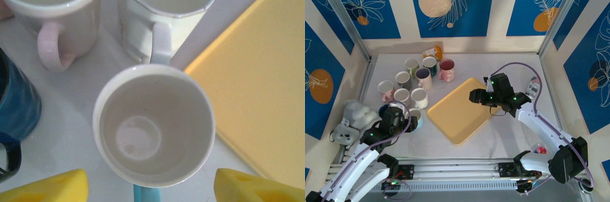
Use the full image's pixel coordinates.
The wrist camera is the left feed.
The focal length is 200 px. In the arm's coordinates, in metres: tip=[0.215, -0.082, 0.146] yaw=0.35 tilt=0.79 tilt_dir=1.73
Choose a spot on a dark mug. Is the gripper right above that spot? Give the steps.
Dark mug: pixel (9, 105)
Where the gripper would land: (142, 177)
Offset right in the image ≈ -0.093 m
Offset up in the image ≈ 0.050 m
Image right, in the arm's axes = (cos(yaw), sin(yaw)) = (cos(0.35), sin(0.35)) = (0.939, 0.343)
Image up, in the arm's axes = (-sin(yaw), cos(yaw)) = (-0.343, 0.939)
Move = offset right × image right + offset up × image up = -0.093 × (0.939, 0.343) + 0.050 × (-0.343, 0.939) = (-0.104, 0.015) m
New position = tip + move = (0.215, -0.082) + (-0.104, 0.015) = (0.111, -0.067) m
Distance to move = √((-0.104)² + 0.015²) = 0.105 m
Lined up (within 0.02 m)? 0.105 ≥ 0.02, so no
